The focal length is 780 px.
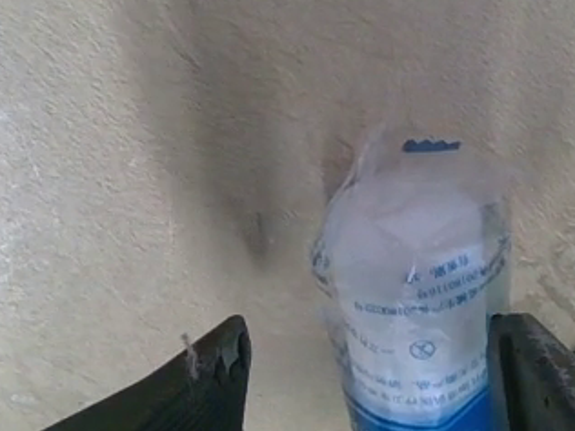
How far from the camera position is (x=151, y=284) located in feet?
0.54

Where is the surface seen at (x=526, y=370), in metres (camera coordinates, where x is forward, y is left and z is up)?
(0.127, -0.040, -0.026)

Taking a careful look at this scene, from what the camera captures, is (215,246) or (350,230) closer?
(350,230)

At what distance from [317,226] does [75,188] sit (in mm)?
46

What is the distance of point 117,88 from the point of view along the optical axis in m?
0.14

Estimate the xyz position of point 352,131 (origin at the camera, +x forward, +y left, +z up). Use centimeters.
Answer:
(14.9, -1.3, 1.6)

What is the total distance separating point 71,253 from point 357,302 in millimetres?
55

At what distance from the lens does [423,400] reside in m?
0.15

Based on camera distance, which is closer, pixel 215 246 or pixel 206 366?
pixel 206 366

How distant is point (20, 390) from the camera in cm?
17.4

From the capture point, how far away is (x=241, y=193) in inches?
6.05

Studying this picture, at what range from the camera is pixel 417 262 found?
5.26 inches

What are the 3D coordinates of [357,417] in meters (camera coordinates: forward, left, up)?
(0.166, -0.015, -0.043)

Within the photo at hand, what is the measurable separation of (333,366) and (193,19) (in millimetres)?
90

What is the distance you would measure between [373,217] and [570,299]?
0.252ft

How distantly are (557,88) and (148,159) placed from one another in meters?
0.08

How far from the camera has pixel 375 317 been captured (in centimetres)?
13.9

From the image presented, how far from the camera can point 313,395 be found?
7.50 inches

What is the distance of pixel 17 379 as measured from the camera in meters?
0.17

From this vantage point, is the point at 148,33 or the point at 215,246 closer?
the point at 148,33

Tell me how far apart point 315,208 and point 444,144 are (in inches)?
1.13
